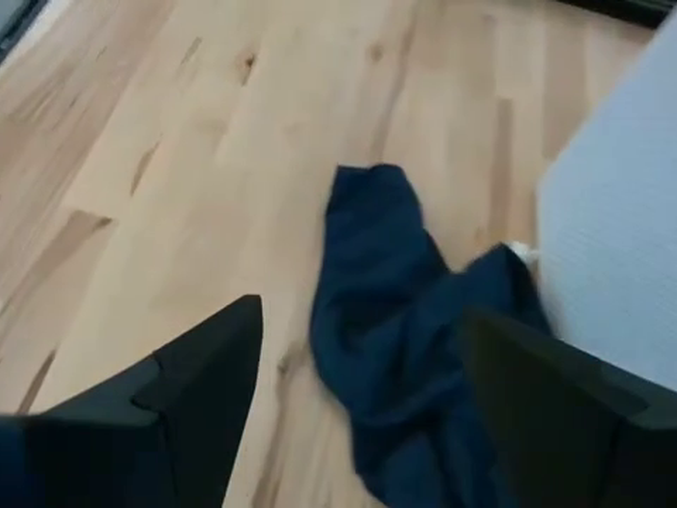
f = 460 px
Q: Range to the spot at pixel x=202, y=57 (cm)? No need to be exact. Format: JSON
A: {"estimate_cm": 39}
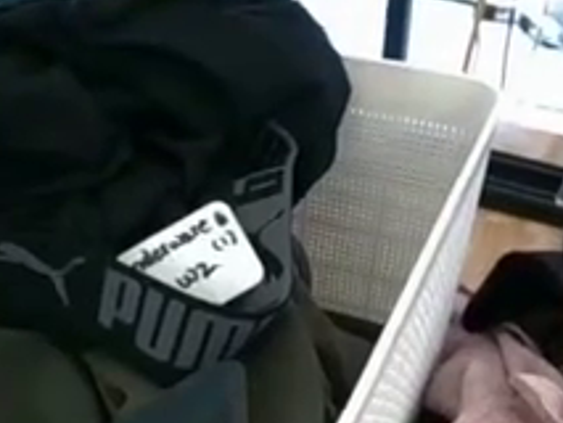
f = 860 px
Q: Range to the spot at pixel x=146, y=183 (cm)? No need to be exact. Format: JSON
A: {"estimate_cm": 34}
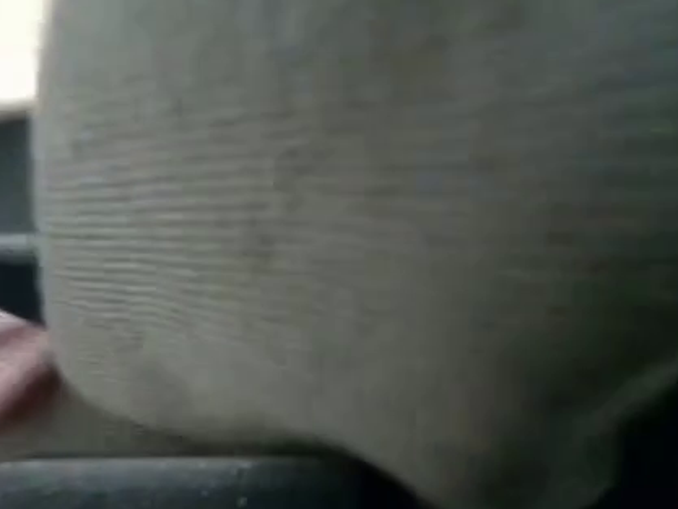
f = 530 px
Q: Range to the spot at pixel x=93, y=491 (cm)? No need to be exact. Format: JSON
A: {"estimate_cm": 4}
